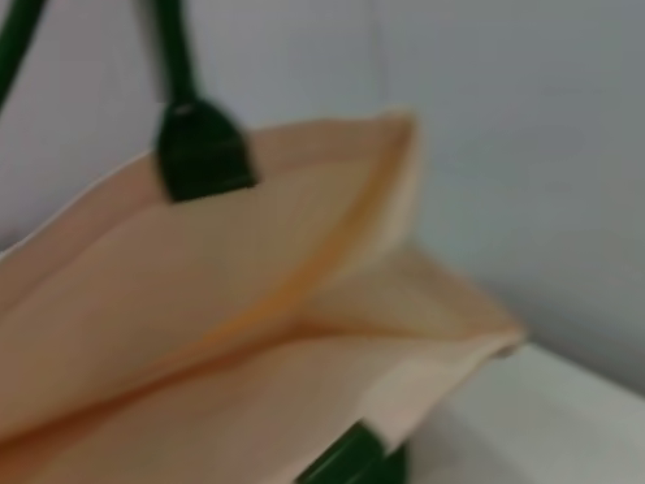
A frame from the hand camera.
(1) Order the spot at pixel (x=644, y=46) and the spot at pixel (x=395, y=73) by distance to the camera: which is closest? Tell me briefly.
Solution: The spot at pixel (x=644, y=46) is nearer the lens.
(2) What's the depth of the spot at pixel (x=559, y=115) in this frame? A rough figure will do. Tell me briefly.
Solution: Around 42 centimetres.
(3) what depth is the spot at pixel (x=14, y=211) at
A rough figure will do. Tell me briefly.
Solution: I'd estimate 80 centimetres.
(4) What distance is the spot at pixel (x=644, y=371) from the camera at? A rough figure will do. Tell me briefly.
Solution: That's 43 centimetres.
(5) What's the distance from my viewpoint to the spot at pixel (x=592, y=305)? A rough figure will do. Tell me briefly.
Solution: 44 centimetres or so.
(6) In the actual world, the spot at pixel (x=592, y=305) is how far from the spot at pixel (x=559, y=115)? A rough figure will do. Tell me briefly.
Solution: Estimated: 11 centimetres.
